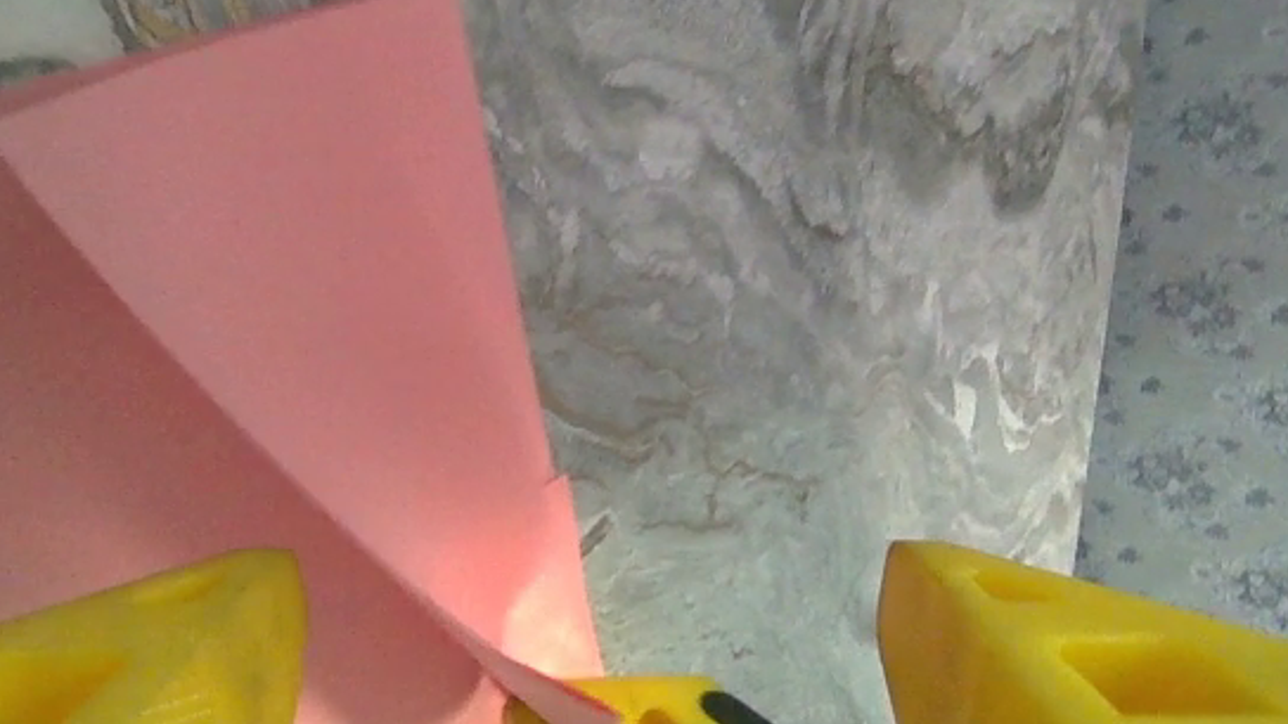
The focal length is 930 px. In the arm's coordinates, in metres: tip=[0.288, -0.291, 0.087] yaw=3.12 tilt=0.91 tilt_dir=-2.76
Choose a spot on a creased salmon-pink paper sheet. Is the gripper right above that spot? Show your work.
Creased salmon-pink paper sheet: pixel (155, 311)
Going straight down, the gripper lands at: (224, 439)
Offset right in the picture ≈ -0.009 m
Offset up in the picture ≈ 0.022 m
Picture right, in the arm's axes = (cos(yaw), sin(yaw)) = (cos(3.12), sin(3.12)) = (-1.000, 0.022)
Picture up, in the arm's axes = (-sin(yaw), cos(yaw)) = (-0.022, -1.000)
Move = offset right · picture right + offset up · picture up = -0.009 · (-1.000, 0.022) + 0.022 · (-0.022, -1.000) = (0.009, -0.022) m
Goal = tip + move = (0.288, -0.291) + (0.009, -0.022) = (0.297, -0.313) m
Length of the move = √(0.009² + (-0.022)²) = 0.024 m
Lined up (within 0.02 m)? 0.024 ≥ 0.02, so no
